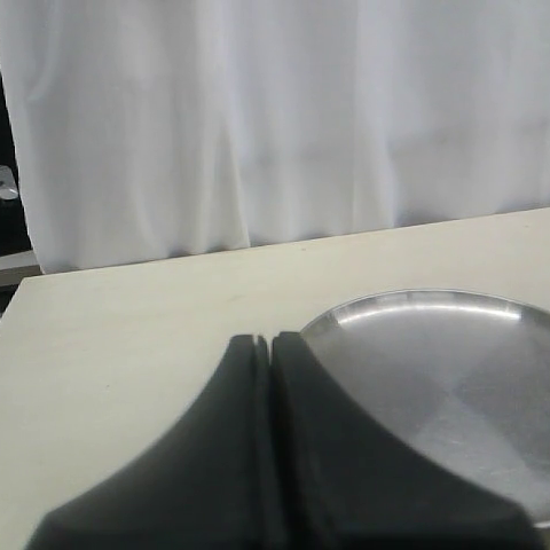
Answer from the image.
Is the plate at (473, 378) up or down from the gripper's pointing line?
down
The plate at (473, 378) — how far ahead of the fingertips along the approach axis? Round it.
around 27 cm
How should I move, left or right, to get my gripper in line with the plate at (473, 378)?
right
